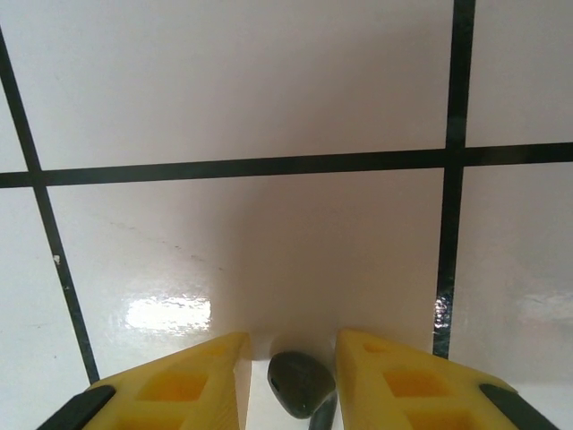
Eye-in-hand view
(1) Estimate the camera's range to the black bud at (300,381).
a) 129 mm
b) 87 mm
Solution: b
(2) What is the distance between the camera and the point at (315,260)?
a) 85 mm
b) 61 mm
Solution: a
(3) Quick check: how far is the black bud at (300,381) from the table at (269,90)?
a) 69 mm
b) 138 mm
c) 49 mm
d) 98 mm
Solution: a
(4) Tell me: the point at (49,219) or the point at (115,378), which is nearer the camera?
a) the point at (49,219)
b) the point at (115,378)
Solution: b
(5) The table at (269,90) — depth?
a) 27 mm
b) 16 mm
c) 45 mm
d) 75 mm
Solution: d
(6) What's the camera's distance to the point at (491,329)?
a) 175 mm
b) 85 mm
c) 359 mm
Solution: b
